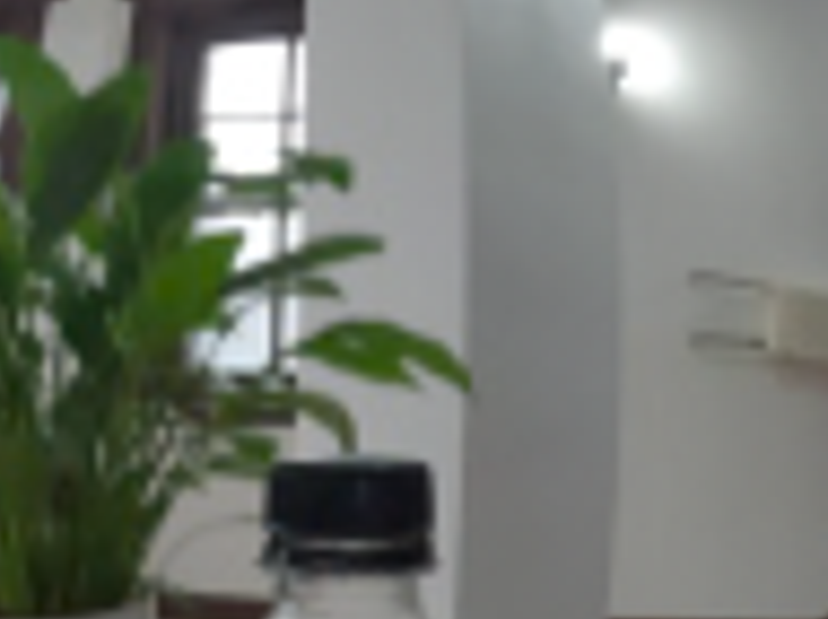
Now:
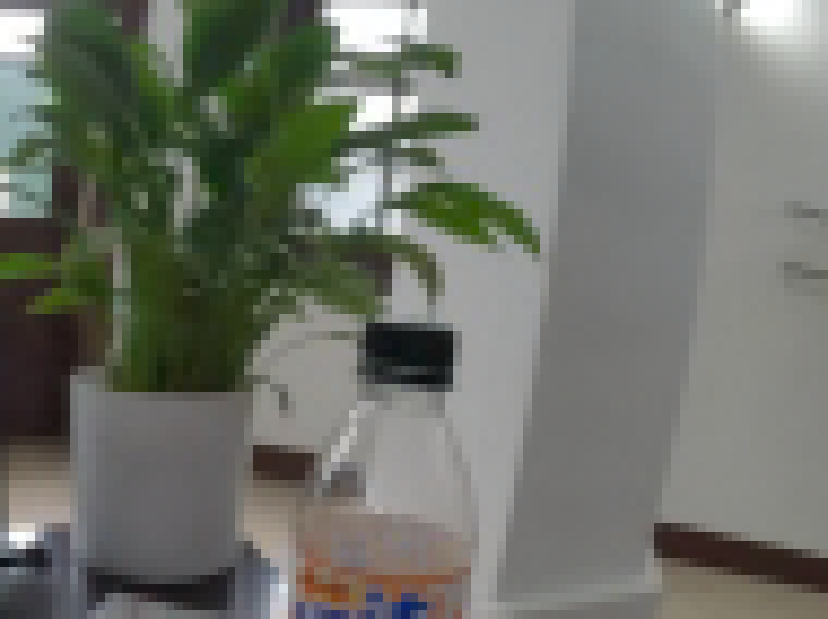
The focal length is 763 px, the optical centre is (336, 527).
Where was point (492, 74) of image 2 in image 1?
[389, 186]
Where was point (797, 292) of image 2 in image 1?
[708, 361]
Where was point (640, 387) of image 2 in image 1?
[573, 500]
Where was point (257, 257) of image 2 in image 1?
[138, 434]
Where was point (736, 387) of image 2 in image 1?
[657, 469]
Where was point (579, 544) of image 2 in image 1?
out of view
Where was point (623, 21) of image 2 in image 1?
[517, 106]
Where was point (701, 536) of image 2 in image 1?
out of view
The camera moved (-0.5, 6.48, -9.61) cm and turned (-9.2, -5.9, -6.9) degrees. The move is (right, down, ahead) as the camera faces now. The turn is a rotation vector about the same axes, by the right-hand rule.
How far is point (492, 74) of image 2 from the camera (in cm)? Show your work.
In image 1: (389, 186)
Lens distortion: too large to triangulate
Depth ≈ 110.4 cm
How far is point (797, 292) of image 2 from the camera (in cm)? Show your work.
In image 1: (708, 361)
Lens distortion: too large to triangulate
Depth ≈ 249.5 cm
